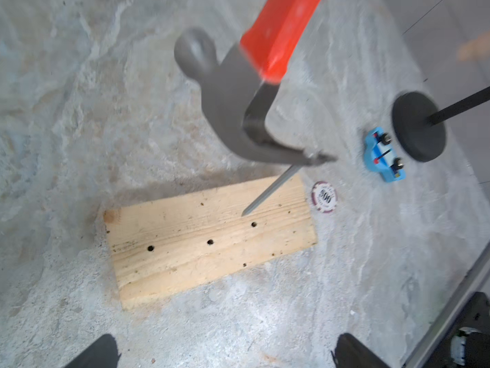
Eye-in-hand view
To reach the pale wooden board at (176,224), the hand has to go left.
